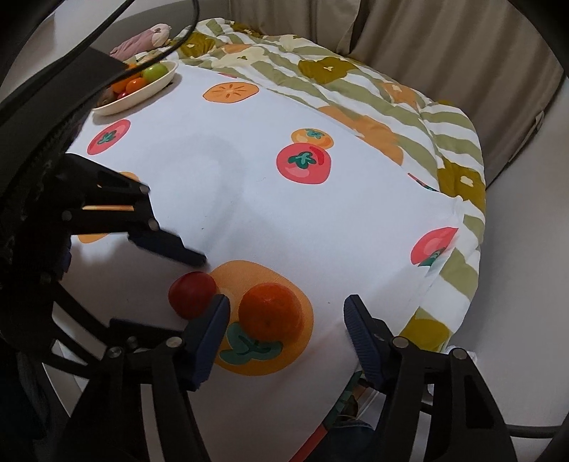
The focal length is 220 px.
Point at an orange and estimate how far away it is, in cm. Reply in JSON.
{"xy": [270, 311], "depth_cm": 12.0}
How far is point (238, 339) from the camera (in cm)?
13.8
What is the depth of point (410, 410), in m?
0.040
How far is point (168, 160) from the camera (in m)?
0.201
